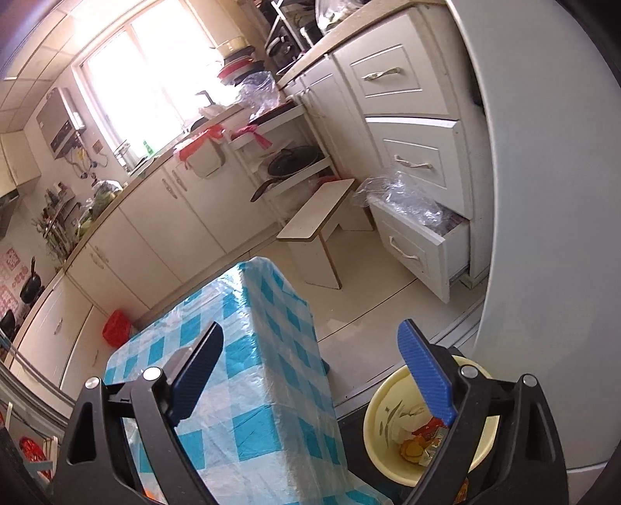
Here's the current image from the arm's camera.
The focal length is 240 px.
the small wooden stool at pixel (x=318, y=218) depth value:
0.811 m.
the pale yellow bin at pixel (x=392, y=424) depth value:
0.393 m.
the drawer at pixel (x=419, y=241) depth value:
0.522 m.
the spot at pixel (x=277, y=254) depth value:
1.263 m.
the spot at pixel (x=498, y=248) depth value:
0.213 m.
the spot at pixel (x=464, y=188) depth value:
0.392 m.
